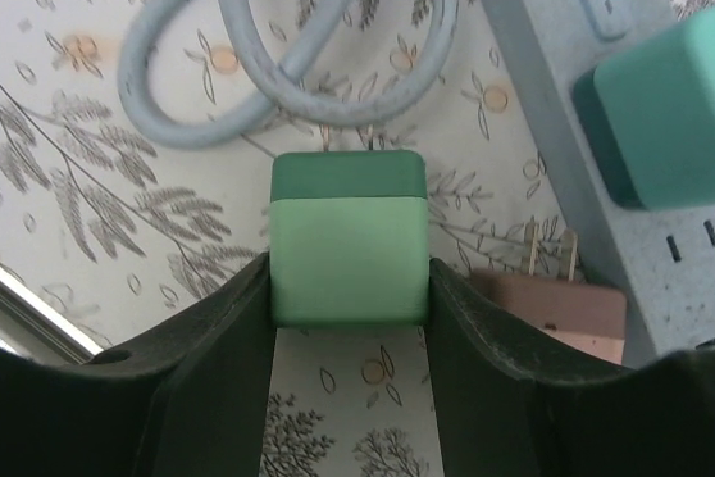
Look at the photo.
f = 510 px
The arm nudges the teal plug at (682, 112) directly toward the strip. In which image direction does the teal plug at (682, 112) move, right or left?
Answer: Left
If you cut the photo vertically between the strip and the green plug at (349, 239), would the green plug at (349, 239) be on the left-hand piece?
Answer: Yes
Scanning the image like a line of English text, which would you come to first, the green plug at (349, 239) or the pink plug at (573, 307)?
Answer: The green plug
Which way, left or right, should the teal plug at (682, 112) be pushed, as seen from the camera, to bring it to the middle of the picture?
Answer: Left
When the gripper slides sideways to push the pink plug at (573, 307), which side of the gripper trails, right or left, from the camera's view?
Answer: Left
